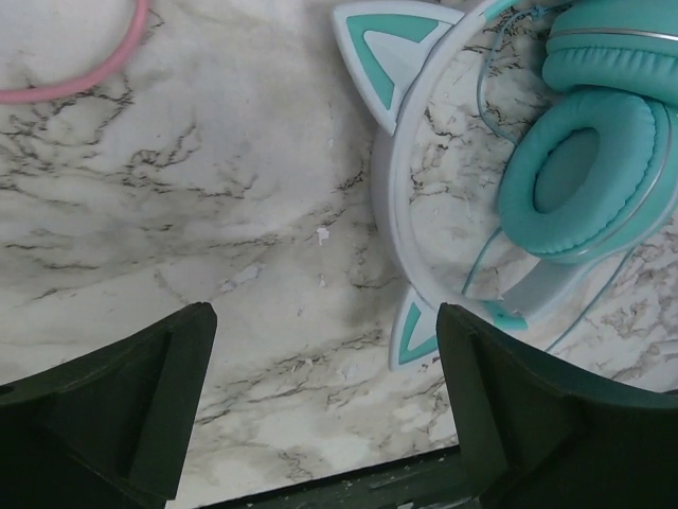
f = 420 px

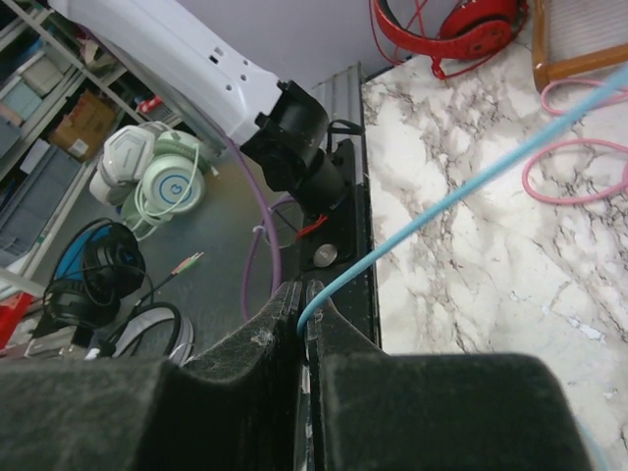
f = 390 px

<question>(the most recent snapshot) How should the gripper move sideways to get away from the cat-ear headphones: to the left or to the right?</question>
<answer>left</answer>
